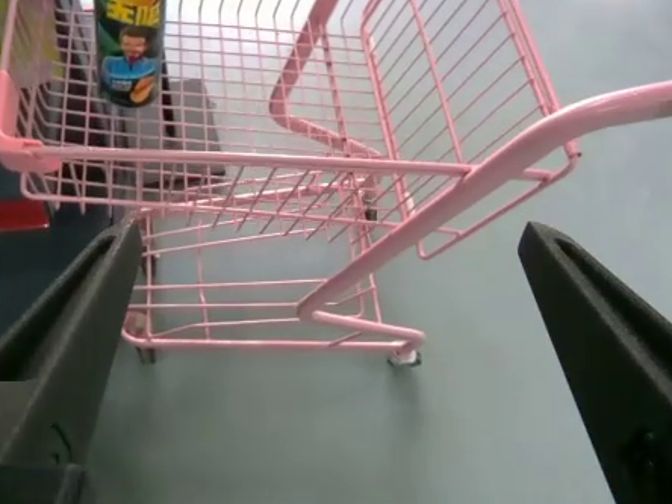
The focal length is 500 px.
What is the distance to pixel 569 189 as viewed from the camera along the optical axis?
59.55 inches

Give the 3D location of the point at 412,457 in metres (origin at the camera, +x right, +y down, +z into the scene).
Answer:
(0.162, 0.450, 1.097)

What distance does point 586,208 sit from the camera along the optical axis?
1504 millimetres

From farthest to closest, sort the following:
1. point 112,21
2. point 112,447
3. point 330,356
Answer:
point 330,356 → point 112,447 → point 112,21

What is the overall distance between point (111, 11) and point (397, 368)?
94.1 centimetres

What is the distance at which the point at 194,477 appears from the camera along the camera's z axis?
3.145ft

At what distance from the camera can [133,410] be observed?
3.174 ft

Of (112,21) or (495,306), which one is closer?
(112,21)

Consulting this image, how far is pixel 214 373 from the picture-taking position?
1038 mm

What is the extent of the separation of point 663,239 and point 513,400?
2.395 ft

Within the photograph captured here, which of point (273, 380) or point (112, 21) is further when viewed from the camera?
point (273, 380)

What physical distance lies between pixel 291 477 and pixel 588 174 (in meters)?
1.21

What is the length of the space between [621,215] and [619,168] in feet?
0.54

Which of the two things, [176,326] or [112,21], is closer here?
[112,21]

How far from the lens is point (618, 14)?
6.282 ft

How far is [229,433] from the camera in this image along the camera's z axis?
39.57 inches

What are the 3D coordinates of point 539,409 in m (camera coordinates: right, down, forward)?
(0.474, 0.373, 1.218)

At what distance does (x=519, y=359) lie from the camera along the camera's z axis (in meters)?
1.25

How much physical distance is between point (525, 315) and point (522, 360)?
116mm

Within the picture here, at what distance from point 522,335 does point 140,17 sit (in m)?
1.13

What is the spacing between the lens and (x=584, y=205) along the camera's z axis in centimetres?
150.7

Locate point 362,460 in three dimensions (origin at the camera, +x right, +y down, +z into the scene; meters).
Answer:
(0.052, 0.447, 1.064)

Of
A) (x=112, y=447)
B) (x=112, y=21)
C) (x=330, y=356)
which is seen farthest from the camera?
(x=330, y=356)
